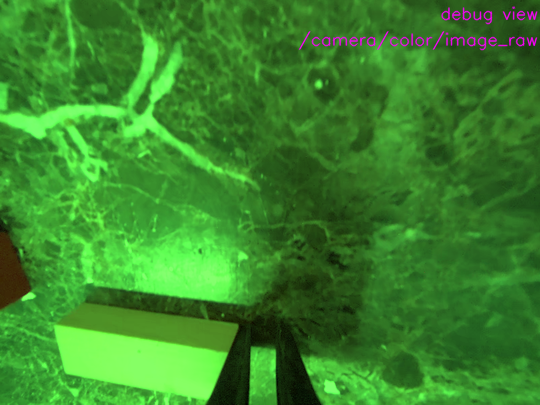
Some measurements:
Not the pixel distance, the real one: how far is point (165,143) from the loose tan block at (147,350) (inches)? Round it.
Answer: 3
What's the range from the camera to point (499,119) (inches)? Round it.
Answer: 3
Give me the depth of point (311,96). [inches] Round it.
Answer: 3
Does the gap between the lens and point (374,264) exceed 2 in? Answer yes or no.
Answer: yes
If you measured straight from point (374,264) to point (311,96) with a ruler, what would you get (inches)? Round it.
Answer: 2
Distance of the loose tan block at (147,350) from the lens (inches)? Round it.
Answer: 3
